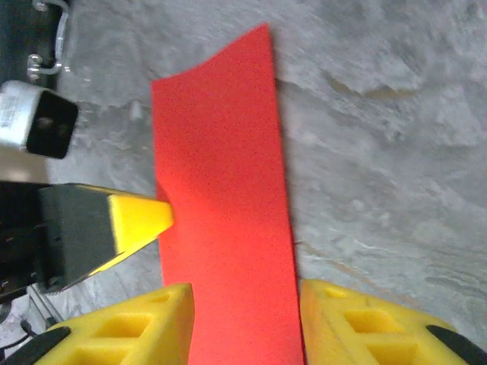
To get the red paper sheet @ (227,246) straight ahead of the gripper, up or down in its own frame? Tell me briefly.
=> Move down.
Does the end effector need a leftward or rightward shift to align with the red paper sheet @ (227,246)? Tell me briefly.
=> Left.
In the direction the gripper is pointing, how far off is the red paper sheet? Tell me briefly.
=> 6.9 centimeters.
